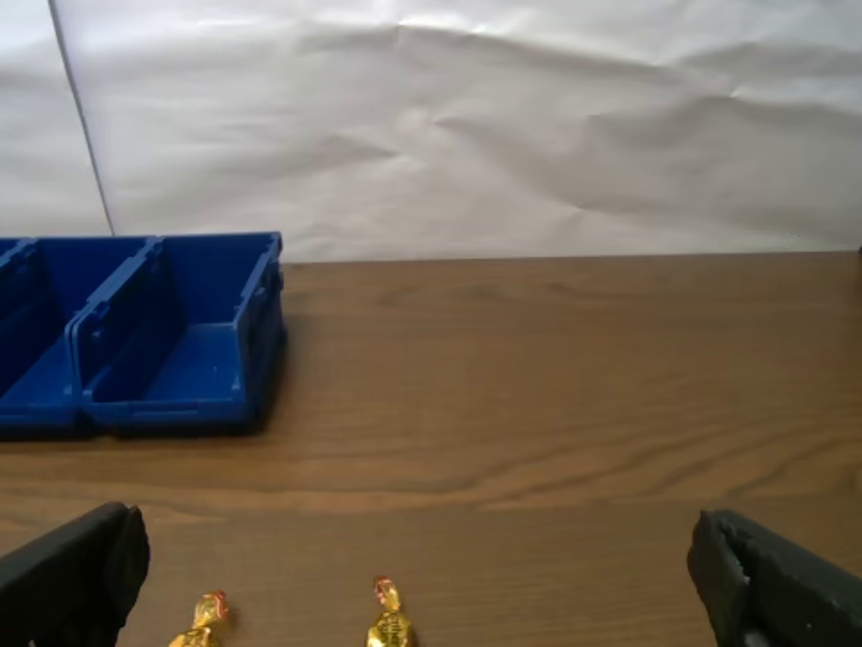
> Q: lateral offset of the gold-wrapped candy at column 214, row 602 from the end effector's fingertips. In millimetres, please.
Left 98 mm
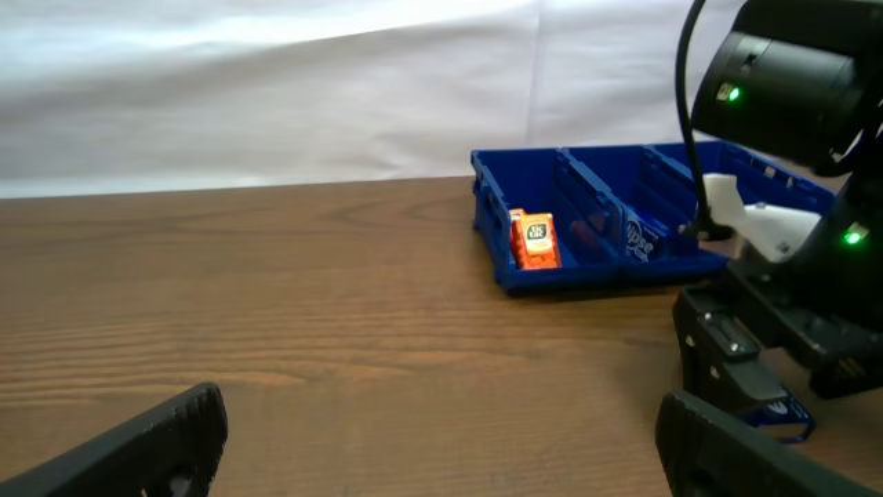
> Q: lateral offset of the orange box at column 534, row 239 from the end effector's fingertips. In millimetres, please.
Right 72 mm
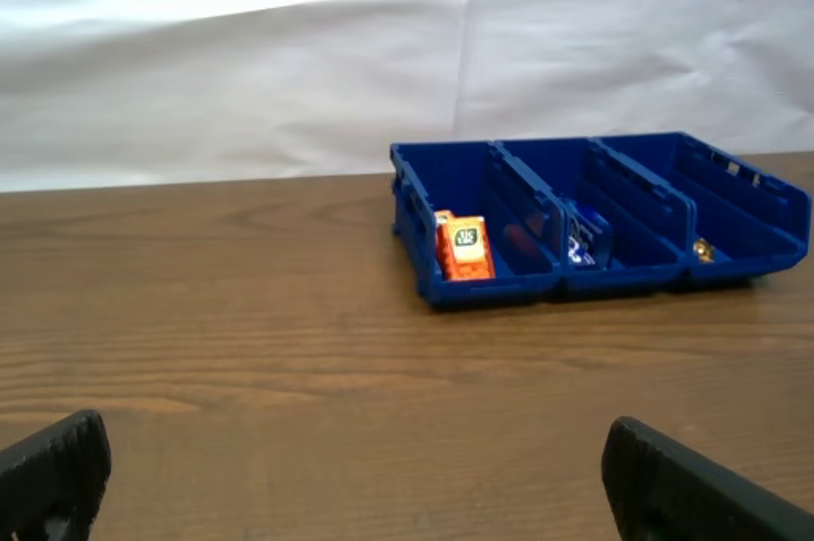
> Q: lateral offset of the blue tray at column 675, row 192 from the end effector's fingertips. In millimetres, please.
Right 231 mm
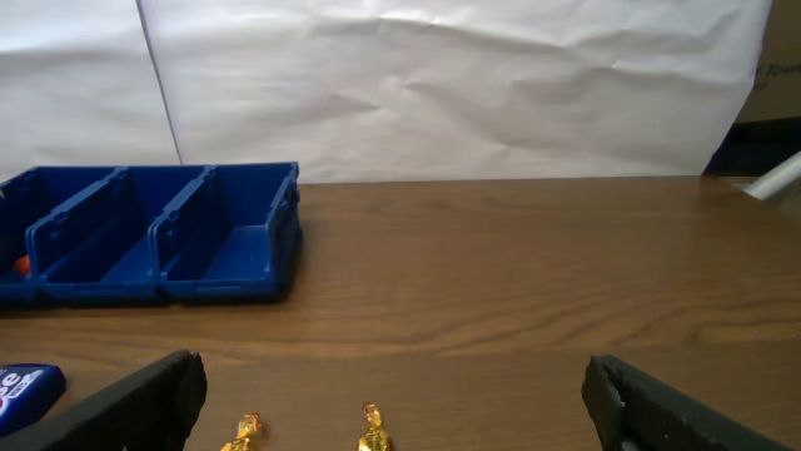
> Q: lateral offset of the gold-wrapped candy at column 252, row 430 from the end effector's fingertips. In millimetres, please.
Left 96 mm
